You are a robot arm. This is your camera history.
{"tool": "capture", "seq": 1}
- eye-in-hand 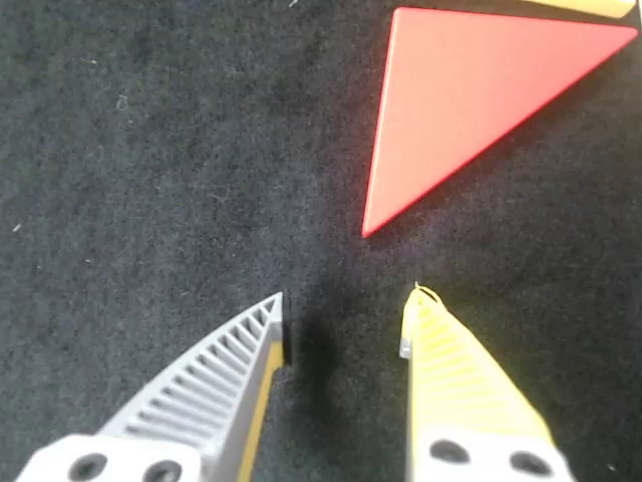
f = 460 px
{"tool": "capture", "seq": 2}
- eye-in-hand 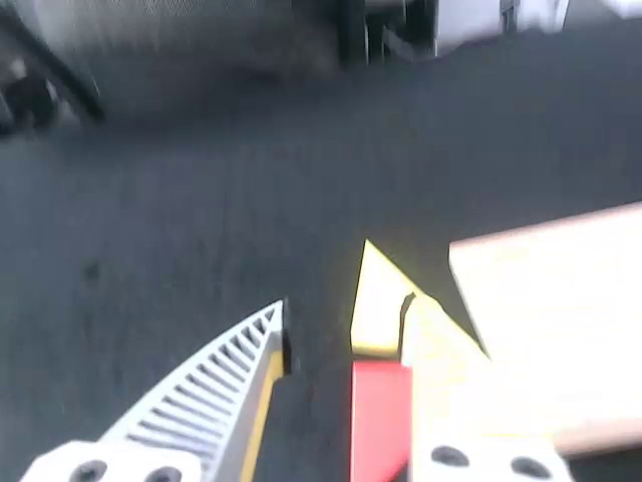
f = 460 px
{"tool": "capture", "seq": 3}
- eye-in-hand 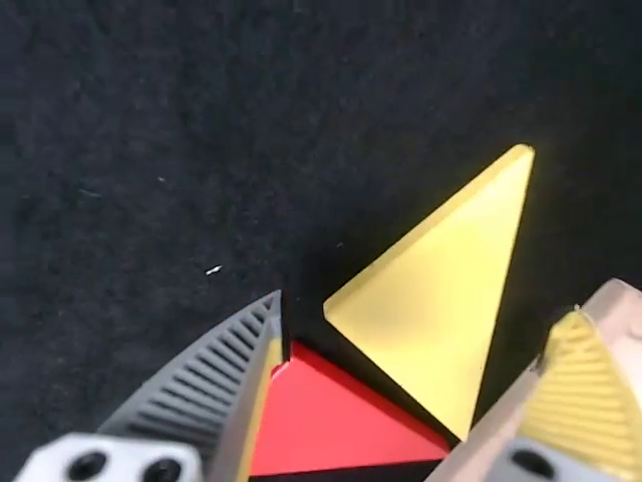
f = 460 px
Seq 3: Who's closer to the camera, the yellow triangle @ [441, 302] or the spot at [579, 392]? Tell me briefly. The spot at [579, 392], it seems.
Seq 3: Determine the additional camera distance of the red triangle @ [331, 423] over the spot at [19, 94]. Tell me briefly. 1.6 inches farther.
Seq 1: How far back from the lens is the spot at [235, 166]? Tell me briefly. Maybe 5.7 inches.
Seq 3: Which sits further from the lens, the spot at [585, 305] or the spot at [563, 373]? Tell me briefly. Farther: the spot at [585, 305]
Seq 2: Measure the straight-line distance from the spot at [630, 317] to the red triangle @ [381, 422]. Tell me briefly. Estimated: 5.7 inches.
